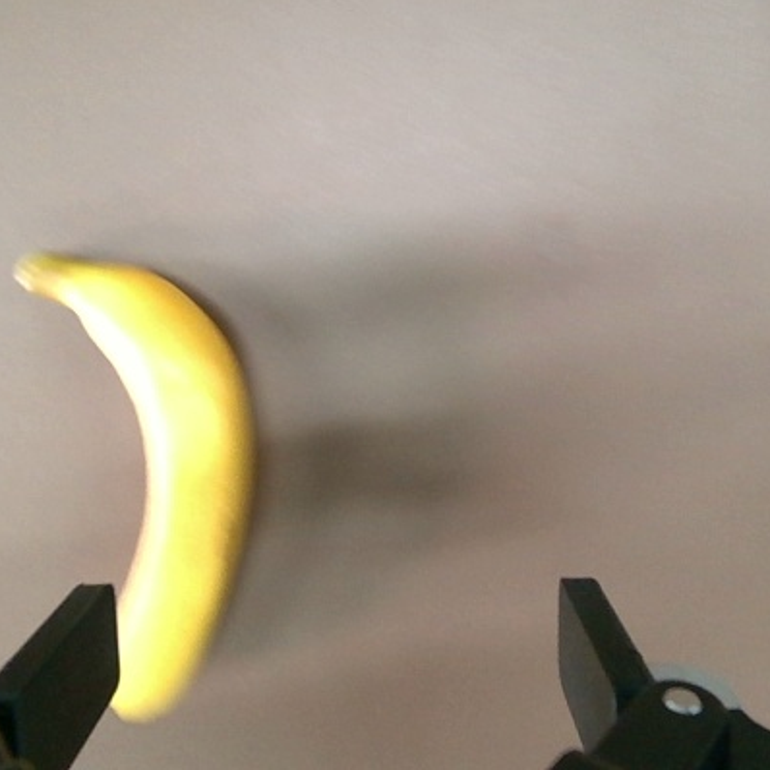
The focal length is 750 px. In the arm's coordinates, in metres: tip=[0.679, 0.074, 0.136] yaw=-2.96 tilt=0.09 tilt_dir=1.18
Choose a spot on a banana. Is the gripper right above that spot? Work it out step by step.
Banana: at (180, 444)
Spot straight below the gripper: (380, 412)
Error right in the picture ≈ -0.073 m
Error up in the picture ≈ -0.002 m
Picture right, in the arm's axes = (cos(yaw), sin(yaw)) = (cos(-2.96), sin(-2.96)) = (-0.984, -0.181)
Picture up, in the arm's axes = (-sin(yaw), cos(yaw)) = (0.181, -0.984)
Move = error right × picture right + error up × picture up = -0.073 × (-0.984, -0.181) + (-0.002) × (0.181, -0.984) = (0.071, 0.015) m
Goal = tip + move = (0.679, 0.074) + (0.071, 0.015) = (0.750, 0.089) m
Distance to move = √(0.071² + 0.015²) = 0.073 m
Lined up (within 0.02 m)? 0.073 ≥ 0.02, so no
